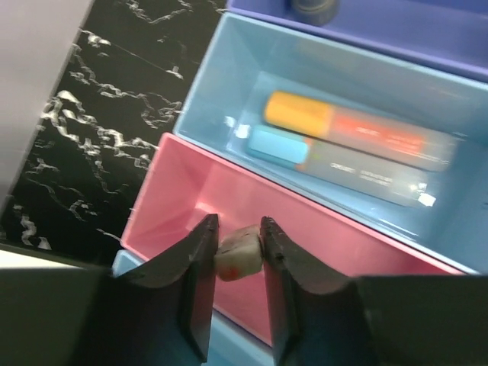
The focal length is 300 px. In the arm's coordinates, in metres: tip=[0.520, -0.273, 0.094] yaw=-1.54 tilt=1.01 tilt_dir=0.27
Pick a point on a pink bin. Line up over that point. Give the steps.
Pink bin: pixel (191, 183)
Going straight down, the gripper lands at: (241, 224)
Gap right in the image ≈ -0.058 m
Gap up in the image ≈ 0.028 m
Image right, in the arm's axes = (cos(yaw), sin(yaw)) = (cos(-1.54), sin(-1.54)) = (0.031, -1.000)
Image up, in the arm's axes = (-sin(yaw), cos(yaw)) = (1.000, 0.031)
Move = gap right · image right + gap up · image up = -0.058 · (0.031, -1.000) + 0.028 · (1.000, 0.031) = (0.026, 0.059) m
New position = tip + move = (0.520, -0.273) + (0.026, 0.059) = (0.546, -0.214) m
Distance to move = √(0.026² + 0.059²) = 0.064 m
Lined up before the move (within 0.02 m)? 0.064 ≥ 0.02, so no
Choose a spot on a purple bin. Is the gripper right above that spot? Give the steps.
Purple bin: pixel (441, 34)
Going straight down, the gripper lands at: (241, 224)
Gap right in the image ≈ 0.108 m
Gap up in the image ≈ 0.121 m
Image right, in the arm's axes = (cos(yaw), sin(yaw)) = (cos(-1.54), sin(-1.54)) = (0.031, -1.000)
Image up, in the arm's axes = (-sin(yaw), cos(yaw)) = (1.000, 0.031)
Move = gap right · image right + gap up · image up = 0.108 · (0.031, -1.000) + 0.121 · (1.000, 0.031) = (0.124, -0.104) m
New position = tip + move = (0.520, -0.273) + (0.124, -0.104) = (0.644, -0.377) m
Distance to move = √(0.124² + (-0.104)²) = 0.162 m
Lined up (within 0.02 m)? 0.162 ≥ 0.02, so no
